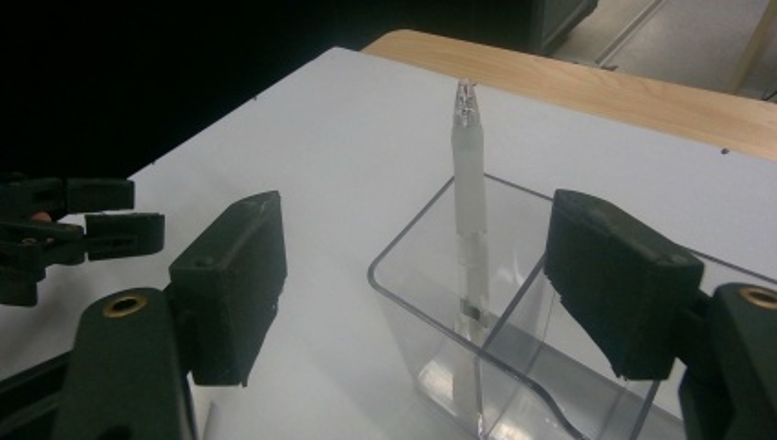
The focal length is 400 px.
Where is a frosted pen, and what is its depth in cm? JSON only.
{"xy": [468, 129], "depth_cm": 13.9}
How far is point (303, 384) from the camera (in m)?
0.21
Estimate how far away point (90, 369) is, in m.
0.05
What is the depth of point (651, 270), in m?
0.07
